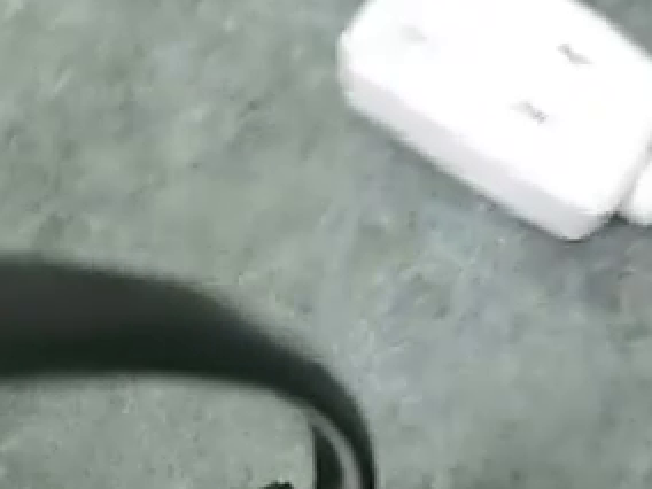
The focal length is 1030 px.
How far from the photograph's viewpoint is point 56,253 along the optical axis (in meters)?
0.182

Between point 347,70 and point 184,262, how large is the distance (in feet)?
0.140

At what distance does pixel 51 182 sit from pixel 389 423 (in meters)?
0.072

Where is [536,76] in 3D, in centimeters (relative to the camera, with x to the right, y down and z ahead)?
(3.2, -2.6, 16.1)

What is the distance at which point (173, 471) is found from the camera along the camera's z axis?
168 millimetres

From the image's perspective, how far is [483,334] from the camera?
170mm

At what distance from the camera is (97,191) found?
0.607 feet

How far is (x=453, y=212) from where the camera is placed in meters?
0.178

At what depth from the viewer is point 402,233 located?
0.177 m

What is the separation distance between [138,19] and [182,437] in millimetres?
76

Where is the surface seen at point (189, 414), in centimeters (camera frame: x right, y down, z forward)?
(-2.3, 2.8, 17.1)

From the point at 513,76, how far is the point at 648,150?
0.94 inches

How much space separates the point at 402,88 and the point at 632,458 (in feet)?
0.227

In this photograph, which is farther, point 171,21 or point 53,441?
point 171,21

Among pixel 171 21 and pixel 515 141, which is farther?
pixel 171 21

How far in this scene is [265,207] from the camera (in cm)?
18.1

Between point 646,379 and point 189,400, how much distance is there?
0.075m

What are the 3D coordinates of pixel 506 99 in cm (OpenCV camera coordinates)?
(2.8, -2.2, 16.1)

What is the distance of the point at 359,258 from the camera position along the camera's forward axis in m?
0.177

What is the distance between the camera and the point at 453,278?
0.174 meters

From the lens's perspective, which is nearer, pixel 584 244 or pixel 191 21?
pixel 584 244
